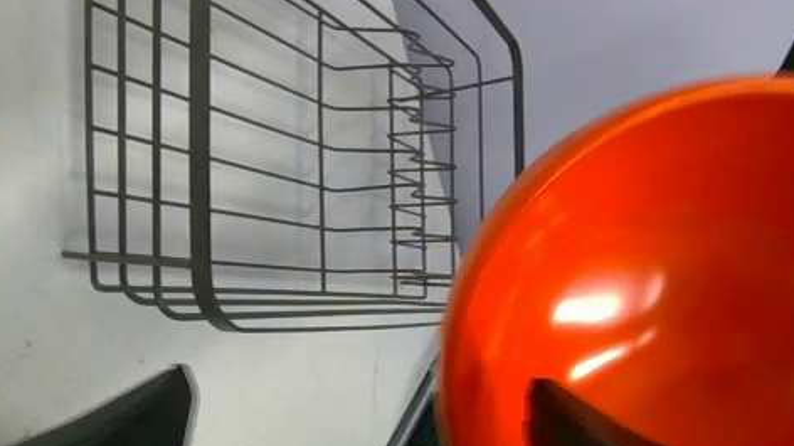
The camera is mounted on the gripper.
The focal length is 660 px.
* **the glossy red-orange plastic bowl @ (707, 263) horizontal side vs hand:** right
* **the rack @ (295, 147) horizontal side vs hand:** left
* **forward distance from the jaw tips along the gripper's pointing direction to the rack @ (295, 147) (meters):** 0.313
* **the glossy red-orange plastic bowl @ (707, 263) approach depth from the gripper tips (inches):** 1.1
